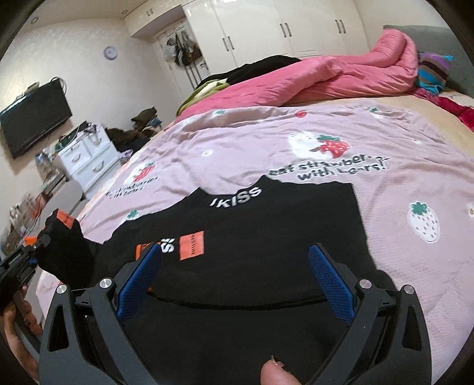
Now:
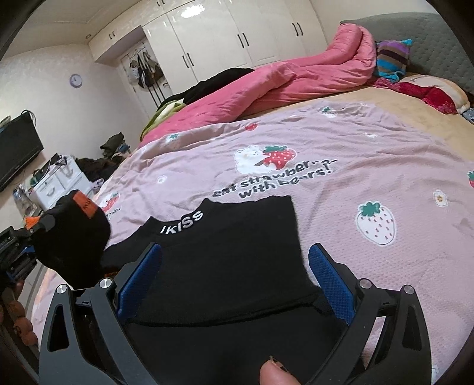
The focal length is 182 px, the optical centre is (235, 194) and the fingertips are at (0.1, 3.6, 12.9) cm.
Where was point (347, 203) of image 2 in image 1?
[401, 199]
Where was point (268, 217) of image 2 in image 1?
[333, 201]
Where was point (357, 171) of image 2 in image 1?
[408, 172]
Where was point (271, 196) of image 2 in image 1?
[334, 181]
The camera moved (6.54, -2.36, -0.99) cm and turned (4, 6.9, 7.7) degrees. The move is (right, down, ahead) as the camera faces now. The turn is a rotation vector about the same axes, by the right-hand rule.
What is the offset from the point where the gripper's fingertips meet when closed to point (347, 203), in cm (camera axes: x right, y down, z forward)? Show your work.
In image 1: (401, 199)
Lens distortion: too large to triangulate
Estimated depth ≈ 23.4 cm
Right of the camera ≈ 16.7 cm
Down from the camera ≈ 1.3 cm
From the fingertips = (right, down, depth) − fingertips = (16.7, 1.3, 23.4) − (0.1, 3.6, 12.9) = (16.6, -2.3, 10.5) cm
Would closing now pinch that exact spot? no
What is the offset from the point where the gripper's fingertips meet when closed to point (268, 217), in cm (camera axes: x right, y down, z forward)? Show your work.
In image 1: (333, 201)
Lens distortion: too large to triangulate
Estimated depth ≈ 25.7 cm
Right of the camera = (x − centre x) × depth ÷ focal length = (268 − 235) × 25.7 ÷ 182 = 4.7 cm
Down from the camera = (y − centre y) × depth ÷ focal length = (217 − 194) × 25.7 ÷ 182 = 3.2 cm
From the fingertips = (right, down, depth) − fingertips = (4.7, 3.2, 25.7) − (0.1, 3.6, 12.9) = (4.6, -0.4, 12.8) cm
Would closing now pinch that exact spot? no
